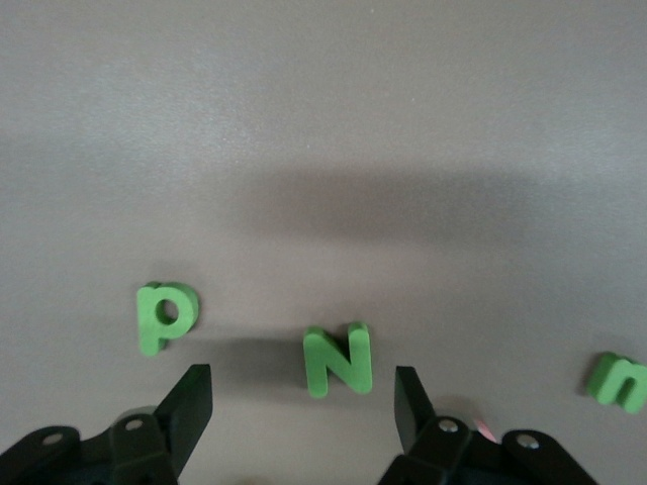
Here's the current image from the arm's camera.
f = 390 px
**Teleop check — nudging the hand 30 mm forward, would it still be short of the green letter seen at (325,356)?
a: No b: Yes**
a

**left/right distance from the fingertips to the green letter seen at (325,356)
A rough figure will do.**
right: 10 mm

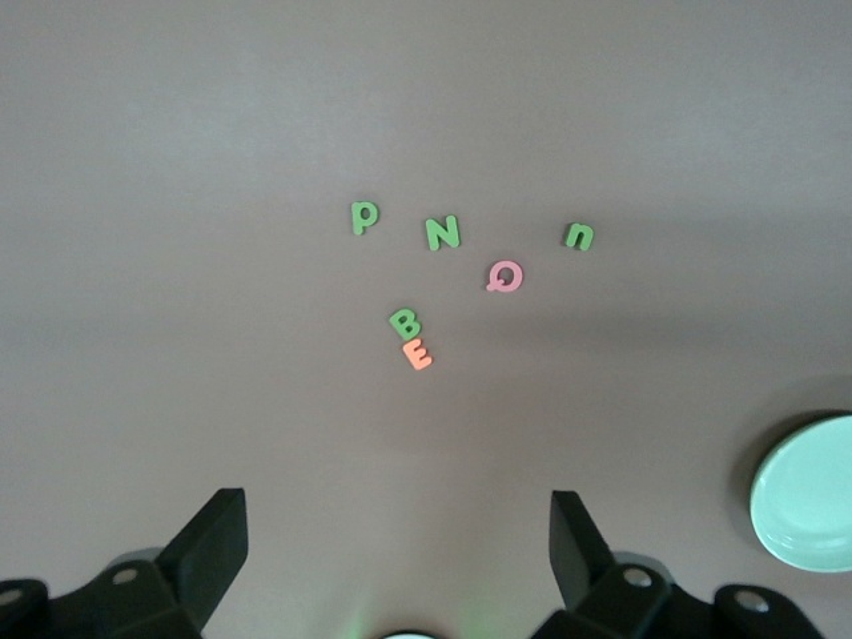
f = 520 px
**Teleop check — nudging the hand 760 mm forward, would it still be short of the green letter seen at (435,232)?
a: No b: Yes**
a

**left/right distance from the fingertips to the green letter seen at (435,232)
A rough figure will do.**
right: 15 mm

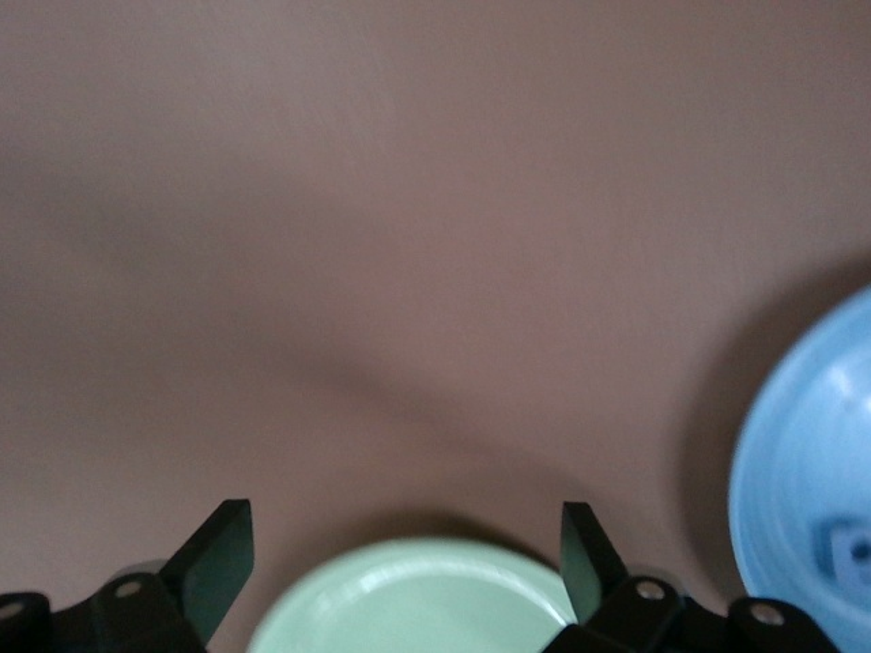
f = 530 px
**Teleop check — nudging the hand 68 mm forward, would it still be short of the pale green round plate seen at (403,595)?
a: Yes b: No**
a

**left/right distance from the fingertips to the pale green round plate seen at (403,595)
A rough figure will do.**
left: 8 mm

